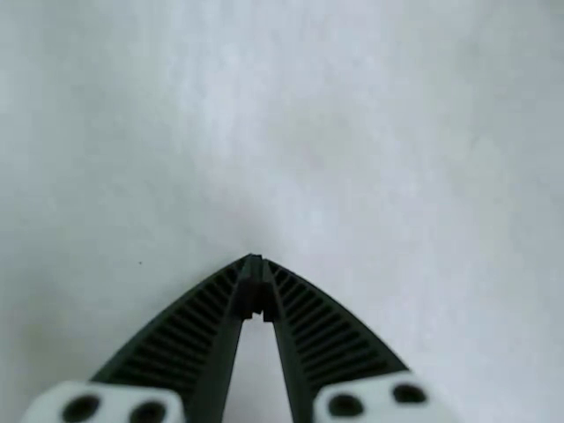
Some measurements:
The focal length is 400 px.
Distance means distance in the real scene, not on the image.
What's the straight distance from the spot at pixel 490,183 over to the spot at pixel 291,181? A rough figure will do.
0.06 m.

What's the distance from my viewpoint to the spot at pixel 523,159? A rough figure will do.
0.12 m.

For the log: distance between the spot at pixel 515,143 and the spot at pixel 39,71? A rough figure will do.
0.16 m.

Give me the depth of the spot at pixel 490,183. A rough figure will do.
0.12 m.

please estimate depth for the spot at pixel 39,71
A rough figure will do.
0.14 m.

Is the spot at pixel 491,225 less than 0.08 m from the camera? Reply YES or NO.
NO.

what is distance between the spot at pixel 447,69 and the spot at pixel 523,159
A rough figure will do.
0.04 m.

